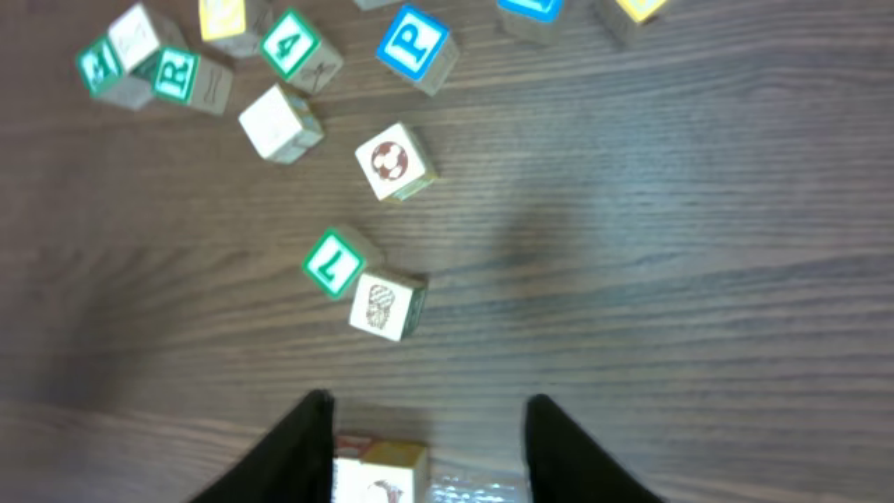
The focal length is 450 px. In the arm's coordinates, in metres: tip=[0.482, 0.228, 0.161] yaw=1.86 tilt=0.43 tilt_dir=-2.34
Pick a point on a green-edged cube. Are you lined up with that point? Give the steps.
Green-edged cube: at (345, 253)
Where the gripper would land: (509, 296)
Error right in the picture ≈ -0.086 m
Error up in the picture ≈ 0.024 m
Picture right, in the arm's axes = (cos(yaw), sin(yaw)) = (cos(1.86), sin(1.86)) = (-0.285, 0.958)
Picture up, in the arm's axes = (-sin(yaw), cos(yaw)) = (-0.958, -0.285)
Move = error right × picture right + error up × picture up = -0.086 × (-0.285, 0.958) + 0.024 × (-0.958, -0.285) = (0.002, -0.089) m
Target = tip + move = (0.482, 0.228) + (0.002, -0.089) = (0.484, 0.139) m
Distance to move = √(0.002² + (-0.089)²) = 0.089 m
Lined up (within 0.02 m)? 0.089 ≥ 0.02, so no
